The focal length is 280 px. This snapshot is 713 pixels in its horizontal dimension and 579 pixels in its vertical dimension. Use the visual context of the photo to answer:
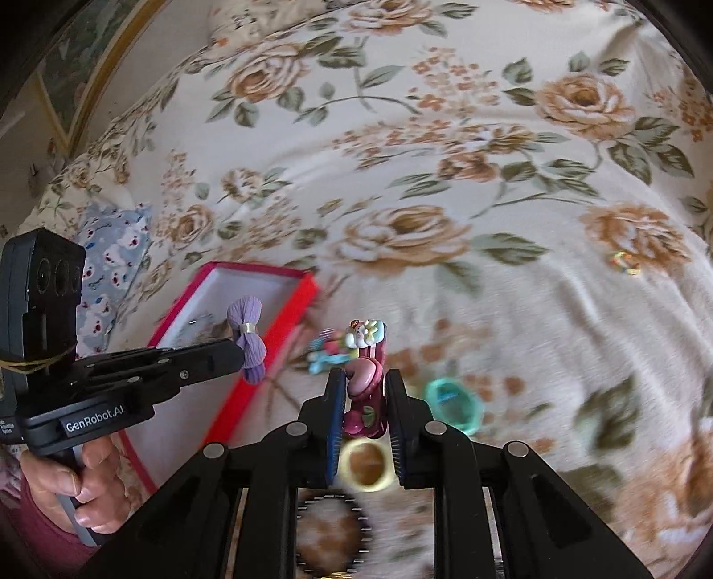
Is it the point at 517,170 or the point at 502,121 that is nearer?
the point at 517,170

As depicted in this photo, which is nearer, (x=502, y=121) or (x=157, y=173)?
(x=502, y=121)

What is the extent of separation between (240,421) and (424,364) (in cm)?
16.9

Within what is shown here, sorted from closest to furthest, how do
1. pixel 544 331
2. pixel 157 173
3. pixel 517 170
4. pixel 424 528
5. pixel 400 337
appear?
1. pixel 424 528
2. pixel 544 331
3. pixel 400 337
4. pixel 517 170
5. pixel 157 173

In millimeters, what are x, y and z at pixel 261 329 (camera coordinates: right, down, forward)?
(-108, 26, 280)

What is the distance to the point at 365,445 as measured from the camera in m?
0.170

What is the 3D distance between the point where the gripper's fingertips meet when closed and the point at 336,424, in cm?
4.4

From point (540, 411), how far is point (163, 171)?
2.739 feet

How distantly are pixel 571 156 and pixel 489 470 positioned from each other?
421 millimetres

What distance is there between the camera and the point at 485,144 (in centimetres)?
33.4

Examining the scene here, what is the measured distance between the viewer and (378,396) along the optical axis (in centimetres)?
11.7

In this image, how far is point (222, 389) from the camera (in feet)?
0.806

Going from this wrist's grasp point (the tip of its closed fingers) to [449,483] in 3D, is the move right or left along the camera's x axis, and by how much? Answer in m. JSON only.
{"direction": "right", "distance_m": 0.021}

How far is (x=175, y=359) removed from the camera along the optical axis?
0.404ft

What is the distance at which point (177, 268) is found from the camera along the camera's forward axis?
0.513m

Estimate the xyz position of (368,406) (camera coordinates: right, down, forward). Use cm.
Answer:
(0.3, 4.5, 11.6)

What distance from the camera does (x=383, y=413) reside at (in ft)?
0.374

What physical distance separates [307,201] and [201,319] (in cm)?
24.6

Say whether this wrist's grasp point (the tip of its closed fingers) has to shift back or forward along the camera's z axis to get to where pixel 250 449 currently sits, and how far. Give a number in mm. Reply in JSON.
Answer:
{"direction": "back", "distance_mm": 57}

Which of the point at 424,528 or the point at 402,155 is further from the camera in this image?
the point at 402,155

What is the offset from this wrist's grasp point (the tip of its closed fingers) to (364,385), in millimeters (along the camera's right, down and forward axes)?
(0, -1, -13)

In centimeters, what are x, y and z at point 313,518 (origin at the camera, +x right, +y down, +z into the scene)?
(-3.2, 14.2, 14.0)

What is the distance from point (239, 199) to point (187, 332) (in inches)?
12.80

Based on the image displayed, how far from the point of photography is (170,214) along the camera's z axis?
56.2 centimetres

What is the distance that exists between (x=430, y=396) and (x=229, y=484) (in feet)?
0.438

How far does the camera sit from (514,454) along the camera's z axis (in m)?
0.063

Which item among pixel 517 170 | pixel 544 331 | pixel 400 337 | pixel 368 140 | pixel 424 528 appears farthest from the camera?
pixel 368 140
